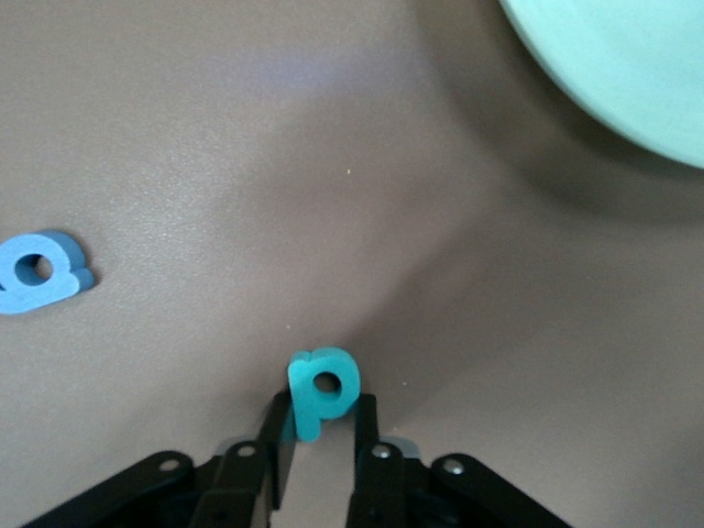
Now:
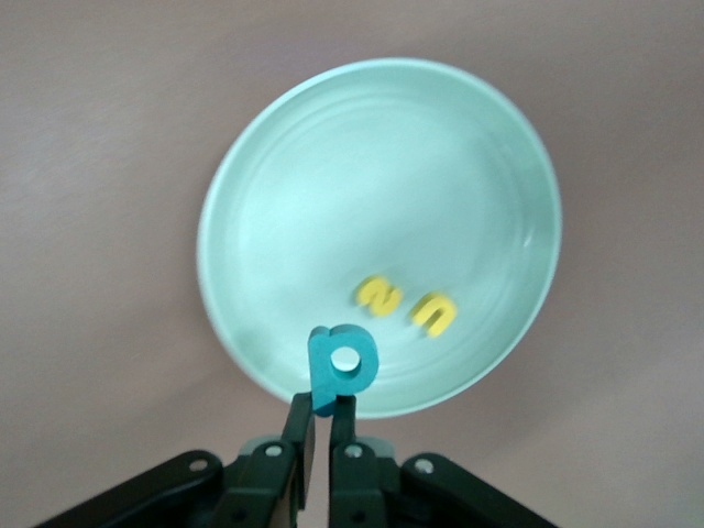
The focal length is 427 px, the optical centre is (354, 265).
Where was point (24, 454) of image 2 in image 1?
[211, 384]
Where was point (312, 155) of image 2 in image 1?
out of view
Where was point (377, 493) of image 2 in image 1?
on the gripper
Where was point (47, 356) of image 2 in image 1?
[216, 198]
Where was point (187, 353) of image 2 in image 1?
[429, 152]
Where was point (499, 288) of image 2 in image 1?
out of view
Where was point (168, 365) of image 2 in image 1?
[402, 181]
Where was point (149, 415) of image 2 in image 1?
[385, 283]
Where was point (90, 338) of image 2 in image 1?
[274, 151]
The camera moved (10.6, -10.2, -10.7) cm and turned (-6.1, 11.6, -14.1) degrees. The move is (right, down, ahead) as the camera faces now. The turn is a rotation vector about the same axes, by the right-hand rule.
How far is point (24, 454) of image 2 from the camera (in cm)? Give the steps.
In image 1: (211, 384)
Lens distortion: small
With the camera's turn undone = (211, 384) rotated by (6.1, -11.6, 14.1) degrees = (89, 294)
Shift in y = 294 - 454 = -160 px
Pixels from centre = 294 - 265 = 29 px
Depth = (focal length * move down - pixels from centre * move ahead) / shift = (427 * (-10.2) - 29 * (-10.7)) / (-160) = (-4355.4 - (-310.3)) / (-160) = -4045.1 / (-160) = 25.3 cm
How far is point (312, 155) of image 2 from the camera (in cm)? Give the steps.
In image 1: out of view, so can't triangulate
Depth: about 22.4 cm
